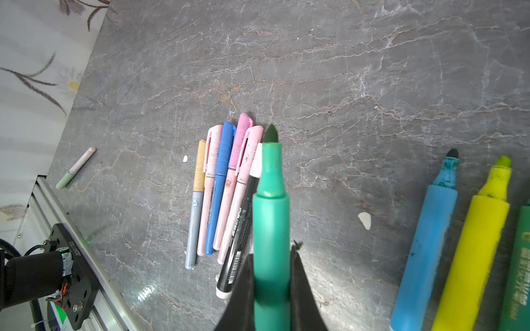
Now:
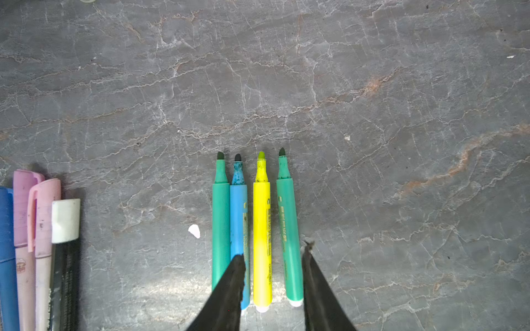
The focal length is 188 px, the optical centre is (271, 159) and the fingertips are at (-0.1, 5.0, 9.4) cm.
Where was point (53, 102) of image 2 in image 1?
[273, 66]
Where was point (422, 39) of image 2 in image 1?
out of view
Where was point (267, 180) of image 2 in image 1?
[506, 200]
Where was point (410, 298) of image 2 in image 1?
out of view
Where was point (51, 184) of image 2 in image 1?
[258, 129]
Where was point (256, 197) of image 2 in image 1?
[480, 217]
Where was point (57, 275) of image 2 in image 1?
[246, 201]
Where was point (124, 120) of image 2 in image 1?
[322, 88]
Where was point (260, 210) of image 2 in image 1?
[487, 238]
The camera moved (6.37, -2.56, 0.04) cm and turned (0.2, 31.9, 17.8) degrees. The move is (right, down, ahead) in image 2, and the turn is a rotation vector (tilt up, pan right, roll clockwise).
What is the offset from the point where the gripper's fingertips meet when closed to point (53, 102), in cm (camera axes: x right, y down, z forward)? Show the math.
In image 1: (273, 66)
Lens distortion: small
Corrected for the turn = (273, 66) rotated by (-0.2, -31.9, -17.8) degrees = (120, 70)
Disparity in x = 120 − 53 = 67 px
Pixels from centre = 120 − 271 = -151 px
Depth = (focal length × move right − pixels from centre × move ahead) ÷ disparity = (188 × 6.37 − (-151) × 0.04) ÷ 67 = (1197.56 − (-6.04)) ÷ 67 = 1203.6 ÷ 67 = 18.0 cm
Right of the camera ≈ -21.0 cm
Down from the camera ≈ -5.1 cm
Offset = (right, down, depth) − fingertips = (-21.0, -5.1, 18.0) − (-0.1, 5.0, 9.4) = (-20.9, -10.1, 8.6) cm
Between the fingers? no
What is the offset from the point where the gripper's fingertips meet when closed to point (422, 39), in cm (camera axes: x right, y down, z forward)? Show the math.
In image 1: out of view, so can't triangulate
Depth by eye ≈ 19.9 cm
Right of the camera ≈ 16.0 cm
Down from the camera ≈ -11.9 cm
Offset = (right, down, depth) − fingertips = (16.0, -11.9, 19.9) − (-0.1, 5.0, 9.4) = (16.1, -16.9, 10.5) cm
Between the fingers? no
